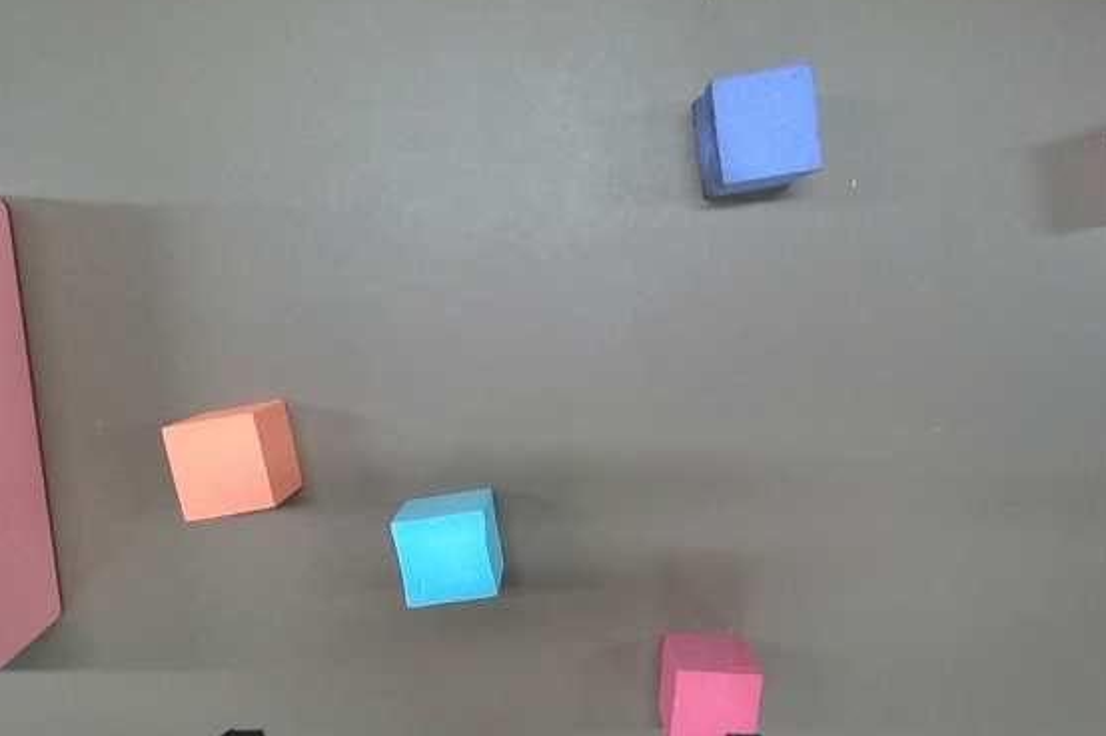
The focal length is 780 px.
<question>To set a sponge in the opposite half of the image from the block seen at (751, 120), should the robot put it in the left or right half?</question>
<answer>left</answer>
<question>If the block seen at (751, 120) were shoved to the left across the picture, would it head toward the edge or the middle?</question>
<answer>the middle</answer>
<question>Does hugging the left side of the frame give more or less clearance from the orange cube seen at (232, 459) than hugging the right side?</question>
<answer>less</answer>
